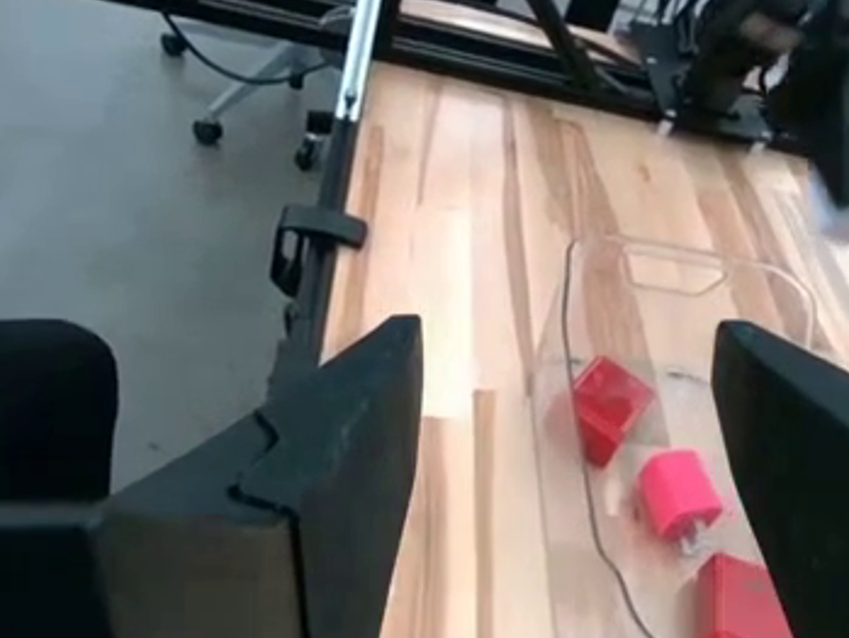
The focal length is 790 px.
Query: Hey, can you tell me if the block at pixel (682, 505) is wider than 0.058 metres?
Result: no
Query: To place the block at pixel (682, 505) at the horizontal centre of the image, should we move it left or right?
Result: left
